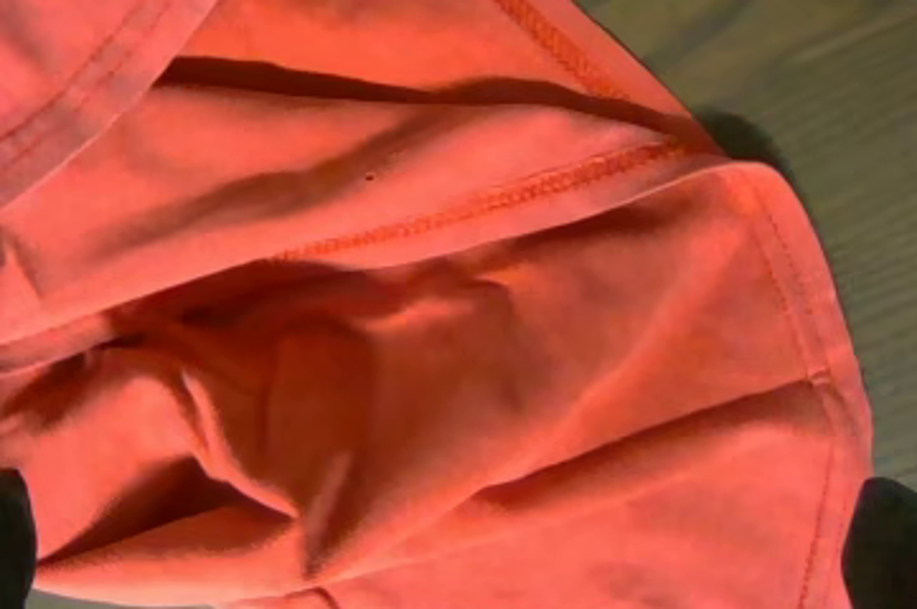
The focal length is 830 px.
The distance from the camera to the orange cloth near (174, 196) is 20.4 centimetres.
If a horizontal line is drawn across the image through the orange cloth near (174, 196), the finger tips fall below it.
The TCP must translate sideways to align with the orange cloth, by 6.6 centimetres to the left.
